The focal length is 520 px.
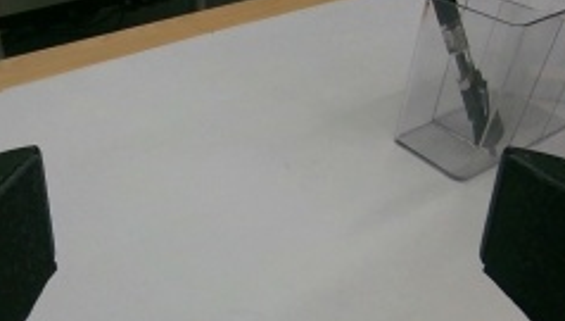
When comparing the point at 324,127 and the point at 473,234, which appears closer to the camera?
the point at 473,234

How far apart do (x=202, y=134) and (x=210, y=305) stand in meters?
0.150

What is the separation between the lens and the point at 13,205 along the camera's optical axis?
0.255 ft

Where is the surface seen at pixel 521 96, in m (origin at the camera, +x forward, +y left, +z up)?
(0.316, -0.137, 0.036)

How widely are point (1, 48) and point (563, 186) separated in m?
1.852

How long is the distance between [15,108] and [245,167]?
191 mm

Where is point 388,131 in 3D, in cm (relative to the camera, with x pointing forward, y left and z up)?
(38.0, -7.4, 2.0)

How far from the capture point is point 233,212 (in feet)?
0.985

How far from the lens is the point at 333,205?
311 millimetres

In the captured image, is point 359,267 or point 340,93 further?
point 340,93

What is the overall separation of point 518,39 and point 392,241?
12.1 centimetres

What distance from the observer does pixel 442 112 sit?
0.331m

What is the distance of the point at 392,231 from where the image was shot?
29.6 cm

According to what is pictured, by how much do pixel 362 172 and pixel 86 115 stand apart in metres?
0.205

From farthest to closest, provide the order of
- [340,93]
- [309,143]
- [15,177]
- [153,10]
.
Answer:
[153,10], [340,93], [309,143], [15,177]

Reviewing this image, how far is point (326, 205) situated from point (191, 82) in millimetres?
178

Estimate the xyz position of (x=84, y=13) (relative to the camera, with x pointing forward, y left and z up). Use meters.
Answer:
(2.251, 0.880, 0.652)

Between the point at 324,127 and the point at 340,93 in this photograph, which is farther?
the point at 340,93

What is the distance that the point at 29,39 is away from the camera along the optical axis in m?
2.052

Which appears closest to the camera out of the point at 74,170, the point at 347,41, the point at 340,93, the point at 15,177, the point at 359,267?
the point at 15,177

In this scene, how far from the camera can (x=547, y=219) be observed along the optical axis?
0.087 metres

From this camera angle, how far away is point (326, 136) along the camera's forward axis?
37.0cm

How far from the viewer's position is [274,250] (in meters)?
0.278
